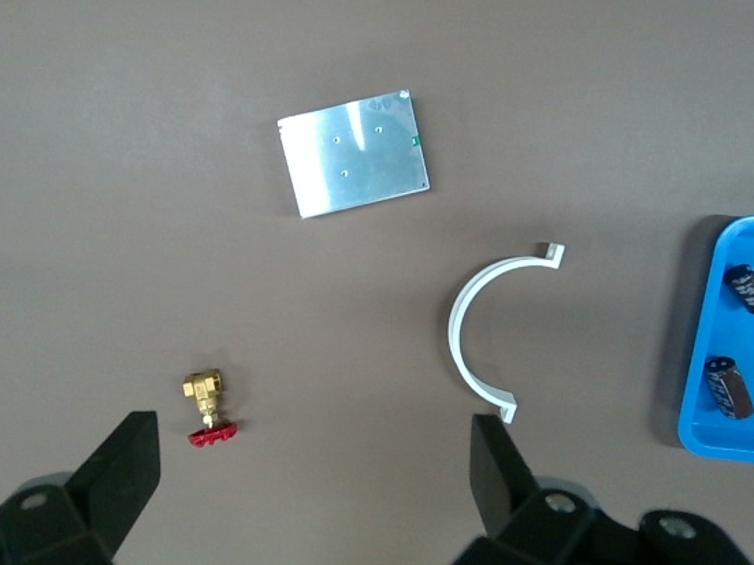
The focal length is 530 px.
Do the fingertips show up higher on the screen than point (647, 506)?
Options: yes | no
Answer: yes
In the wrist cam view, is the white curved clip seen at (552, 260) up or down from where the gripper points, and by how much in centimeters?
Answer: Up: 1 cm
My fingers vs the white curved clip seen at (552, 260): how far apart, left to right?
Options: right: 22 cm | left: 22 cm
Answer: right: 22 cm
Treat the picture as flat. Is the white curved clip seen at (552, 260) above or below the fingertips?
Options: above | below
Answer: above
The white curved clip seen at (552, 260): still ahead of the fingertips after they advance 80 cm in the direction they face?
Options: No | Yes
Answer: No
